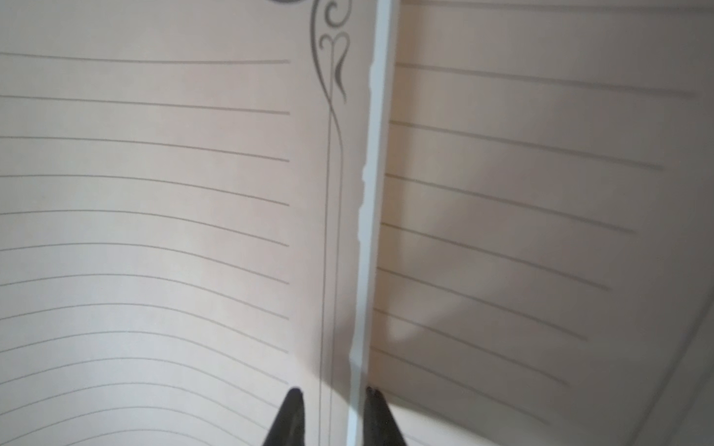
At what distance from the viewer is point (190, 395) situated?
0.137 metres

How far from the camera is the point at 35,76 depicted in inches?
3.79

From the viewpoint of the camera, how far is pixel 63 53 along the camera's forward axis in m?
0.095

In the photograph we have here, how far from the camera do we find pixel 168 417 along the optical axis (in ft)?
0.470

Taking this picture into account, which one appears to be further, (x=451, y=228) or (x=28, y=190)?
(x=28, y=190)

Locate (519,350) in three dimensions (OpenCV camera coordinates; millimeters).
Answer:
(41, 30, 88)

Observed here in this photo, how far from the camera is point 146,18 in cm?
8.8

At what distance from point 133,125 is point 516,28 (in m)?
0.109

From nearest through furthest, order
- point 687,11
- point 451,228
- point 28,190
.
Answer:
point 687,11 < point 451,228 < point 28,190

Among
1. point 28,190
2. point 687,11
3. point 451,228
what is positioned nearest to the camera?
point 687,11

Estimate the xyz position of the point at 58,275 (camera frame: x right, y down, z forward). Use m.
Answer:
(-0.114, 0.019, 0.118)

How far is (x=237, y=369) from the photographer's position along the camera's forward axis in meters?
0.125

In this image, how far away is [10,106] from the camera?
0.098 meters

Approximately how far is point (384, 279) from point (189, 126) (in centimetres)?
7.2

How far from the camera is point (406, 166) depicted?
0.083 metres

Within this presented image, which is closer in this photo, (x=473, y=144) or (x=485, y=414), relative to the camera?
(x=473, y=144)

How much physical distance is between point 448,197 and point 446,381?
51 millimetres

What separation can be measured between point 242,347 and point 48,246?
8.0cm

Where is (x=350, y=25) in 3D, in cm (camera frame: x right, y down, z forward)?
(-0.2, -4.3, 7.5)

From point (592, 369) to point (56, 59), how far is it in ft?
0.555

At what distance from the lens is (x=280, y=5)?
78mm

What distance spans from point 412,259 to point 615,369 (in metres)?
0.050
